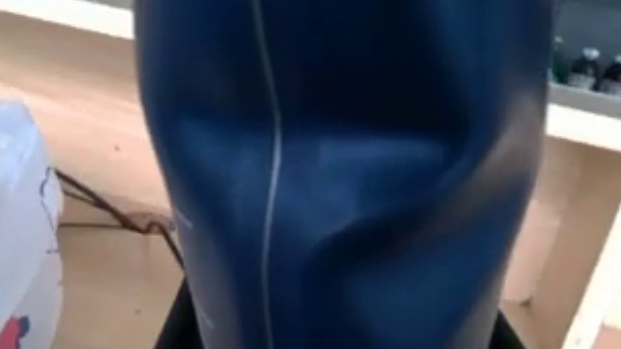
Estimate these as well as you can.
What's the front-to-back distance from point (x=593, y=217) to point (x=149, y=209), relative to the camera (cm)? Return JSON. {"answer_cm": 12.6}
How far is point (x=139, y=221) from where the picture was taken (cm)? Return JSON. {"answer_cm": 55.7}
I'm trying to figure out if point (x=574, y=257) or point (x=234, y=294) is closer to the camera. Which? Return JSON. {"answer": "point (x=234, y=294)"}
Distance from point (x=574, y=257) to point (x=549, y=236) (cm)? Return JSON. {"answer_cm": 3.7}
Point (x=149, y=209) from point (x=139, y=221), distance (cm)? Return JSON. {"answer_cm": 2.9}
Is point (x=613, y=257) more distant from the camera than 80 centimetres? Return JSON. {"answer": false}
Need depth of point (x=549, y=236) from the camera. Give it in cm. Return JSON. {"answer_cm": 50.8}
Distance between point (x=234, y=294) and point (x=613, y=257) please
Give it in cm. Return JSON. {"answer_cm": 44.0}
